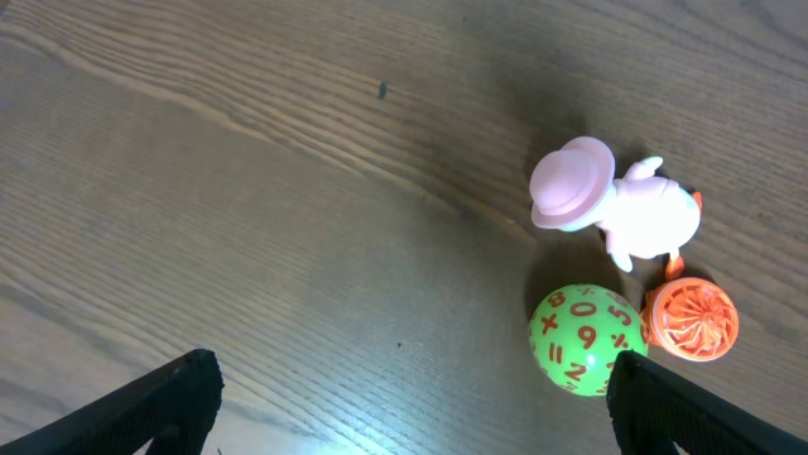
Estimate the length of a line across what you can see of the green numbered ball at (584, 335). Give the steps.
True size ≈ 6.3 cm
Endpoints: (545, 373), (624, 298)
Size in pixels = √((624 − 545)² + (373 − 298)²) = 109 px
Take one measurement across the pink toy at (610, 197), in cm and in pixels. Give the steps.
True size ≈ 10.3 cm
Endpoints: (540, 161), (689, 238)
Size in pixels = √((689 − 540)² + (238 − 161)²) = 168 px
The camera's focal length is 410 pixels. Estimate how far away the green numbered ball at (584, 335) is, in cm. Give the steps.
Distance = focal length × true size ÷ size in pixels = 410 × 6.3 ÷ 109 = 23.7 cm
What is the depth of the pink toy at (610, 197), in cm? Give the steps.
Distance = focal length × true size ÷ size in pixels = 410 × 10.3 ÷ 168 = 25.1 cm
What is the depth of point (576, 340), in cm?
22.5
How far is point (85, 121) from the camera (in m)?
0.343
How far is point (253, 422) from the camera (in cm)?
28.8
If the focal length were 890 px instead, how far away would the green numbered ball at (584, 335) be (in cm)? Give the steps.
Distance = focal length × true size ÷ size in pixels = 890 × 6.3 ÷ 109 = 51.4 cm
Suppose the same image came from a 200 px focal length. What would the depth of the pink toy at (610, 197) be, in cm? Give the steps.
Distance = focal length × true size ÷ size in pixels = 200 × 10.3 ÷ 168 = 12.3 cm
